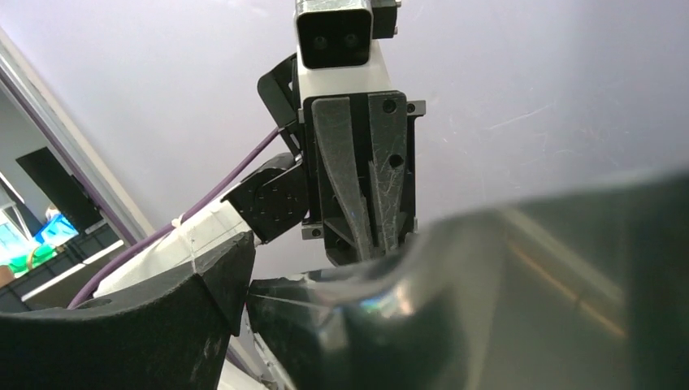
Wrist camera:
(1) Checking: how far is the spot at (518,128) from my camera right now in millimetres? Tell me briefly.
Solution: Maybe 582 millimetres.
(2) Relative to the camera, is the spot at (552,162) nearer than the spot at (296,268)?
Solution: yes
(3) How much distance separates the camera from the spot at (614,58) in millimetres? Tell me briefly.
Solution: Somewhere near 537 millimetres.
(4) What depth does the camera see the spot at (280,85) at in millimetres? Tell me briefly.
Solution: About 280 millimetres.
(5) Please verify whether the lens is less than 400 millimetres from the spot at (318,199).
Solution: yes
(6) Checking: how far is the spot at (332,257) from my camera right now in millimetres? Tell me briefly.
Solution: Estimated at 219 millimetres.
